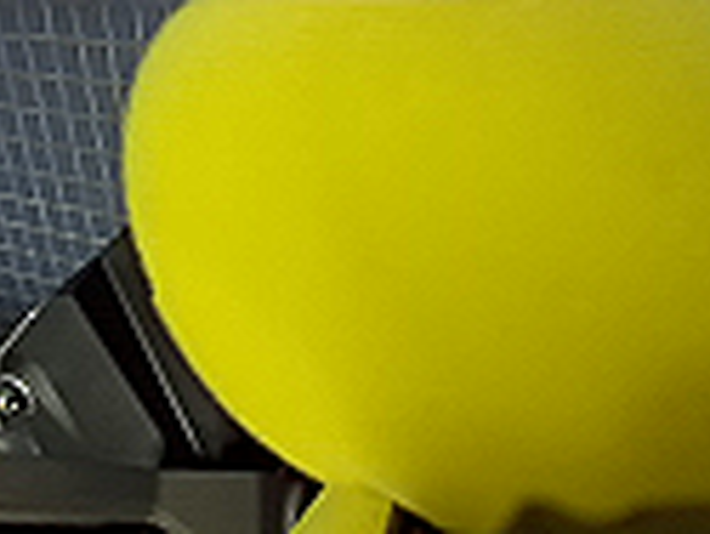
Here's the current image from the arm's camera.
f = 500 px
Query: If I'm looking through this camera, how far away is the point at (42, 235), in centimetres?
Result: 91.0 cm
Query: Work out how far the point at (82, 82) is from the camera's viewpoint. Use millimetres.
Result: 740 mm
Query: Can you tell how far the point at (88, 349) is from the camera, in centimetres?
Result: 51.9 cm
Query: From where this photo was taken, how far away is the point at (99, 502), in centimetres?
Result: 30.9 cm
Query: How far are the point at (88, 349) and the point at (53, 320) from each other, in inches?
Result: 2.0 in
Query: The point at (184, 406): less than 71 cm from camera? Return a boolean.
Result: True
